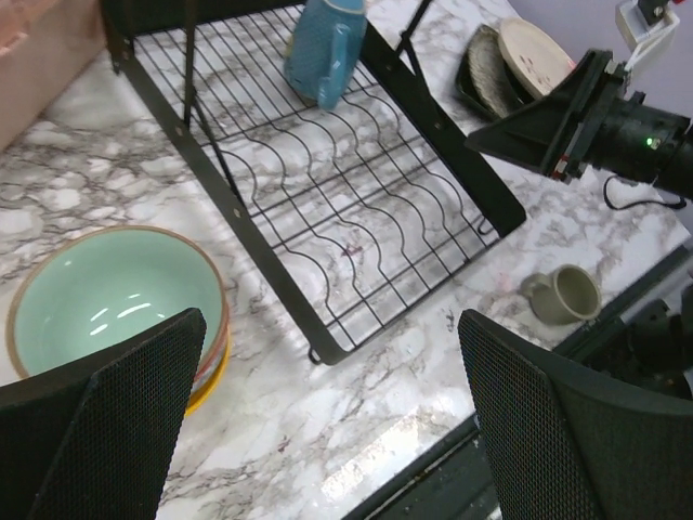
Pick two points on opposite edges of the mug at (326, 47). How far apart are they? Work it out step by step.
Actual span ≈ 7.4 cm
Endpoints: (293, 36), (358, 59)
Apparent span = √((358 - 293)² + (59 - 36)²) = 69 px
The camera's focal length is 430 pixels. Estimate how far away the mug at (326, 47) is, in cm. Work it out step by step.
Depth = focal length × actual span / apparent span = 430 × 7.4 / 69 = 46.1 cm
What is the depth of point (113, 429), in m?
0.093
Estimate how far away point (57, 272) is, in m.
0.259
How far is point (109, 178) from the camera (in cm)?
39.7
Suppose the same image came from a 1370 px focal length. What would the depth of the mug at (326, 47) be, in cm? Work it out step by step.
Depth = focal length × actual span / apparent span = 1370 × 7.4 / 69 = 146.9 cm
